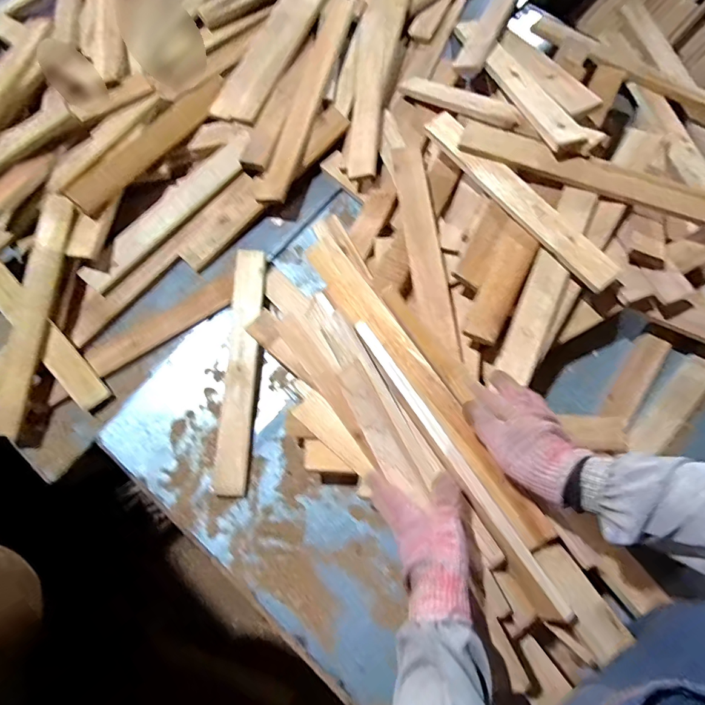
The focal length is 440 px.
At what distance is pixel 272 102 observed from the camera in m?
0.86

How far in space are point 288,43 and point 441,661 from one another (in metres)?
1.05

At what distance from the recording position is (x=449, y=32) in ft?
3.14

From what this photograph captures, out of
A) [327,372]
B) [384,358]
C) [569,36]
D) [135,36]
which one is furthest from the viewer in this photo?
[135,36]

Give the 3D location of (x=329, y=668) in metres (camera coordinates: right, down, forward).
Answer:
(-0.032, 0.451, 0.625)

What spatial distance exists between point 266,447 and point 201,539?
0.17 meters

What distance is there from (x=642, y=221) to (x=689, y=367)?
24.9 cm

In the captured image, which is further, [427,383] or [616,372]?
[616,372]

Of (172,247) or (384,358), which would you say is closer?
(384,358)

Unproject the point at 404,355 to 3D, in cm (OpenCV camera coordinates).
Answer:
(7.1, 0.5, 60.0)

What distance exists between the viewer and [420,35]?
0.94 m

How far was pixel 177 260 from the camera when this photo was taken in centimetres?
79.1

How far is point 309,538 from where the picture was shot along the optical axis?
0.68 meters

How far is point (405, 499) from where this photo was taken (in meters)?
0.51

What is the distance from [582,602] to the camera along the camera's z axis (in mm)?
499

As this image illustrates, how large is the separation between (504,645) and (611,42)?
3.837ft

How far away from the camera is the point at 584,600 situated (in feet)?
1.64

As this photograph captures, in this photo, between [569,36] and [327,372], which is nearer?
[327,372]

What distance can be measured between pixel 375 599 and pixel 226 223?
0.68m

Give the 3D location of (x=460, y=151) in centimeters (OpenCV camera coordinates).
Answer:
(17.3, -32.3, 70.5)

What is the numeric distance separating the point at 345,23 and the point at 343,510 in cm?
98.9

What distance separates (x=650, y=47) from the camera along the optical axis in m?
0.94

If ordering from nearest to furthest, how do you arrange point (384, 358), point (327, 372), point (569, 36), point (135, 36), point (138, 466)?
point (384, 358) < point (327, 372) < point (138, 466) < point (569, 36) < point (135, 36)
